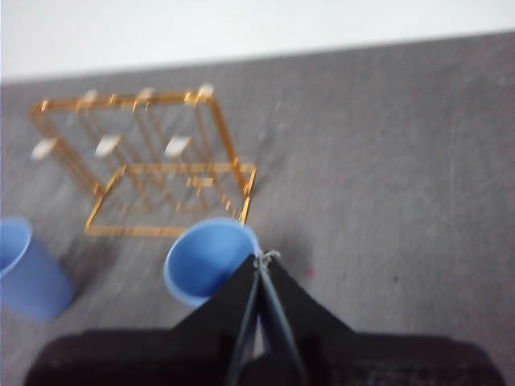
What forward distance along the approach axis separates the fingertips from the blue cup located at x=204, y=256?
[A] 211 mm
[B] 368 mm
A
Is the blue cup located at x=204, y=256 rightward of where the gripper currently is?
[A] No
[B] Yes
A
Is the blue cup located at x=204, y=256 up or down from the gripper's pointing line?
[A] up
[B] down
B
